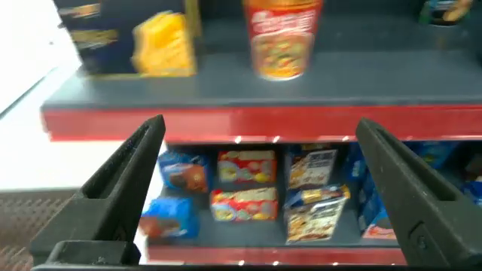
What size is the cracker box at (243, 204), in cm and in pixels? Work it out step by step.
Actual span ≈ 14.8 cm
Edges: (211, 206), (277, 203)
Apparent span = √((277 - 211)² + (206 - 203)²) = 66 px
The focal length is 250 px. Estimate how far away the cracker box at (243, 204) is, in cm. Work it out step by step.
Distance = focal length × actual span / apparent span = 250 × 14.8 / 66 = 56.1 cm
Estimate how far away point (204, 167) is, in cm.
60.7
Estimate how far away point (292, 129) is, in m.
0.283
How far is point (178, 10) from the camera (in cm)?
27.3
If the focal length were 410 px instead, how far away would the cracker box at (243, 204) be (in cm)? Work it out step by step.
Distance = focal length × actual span / apparent span = 410 × 14.8 / 66 = 91.9 cm
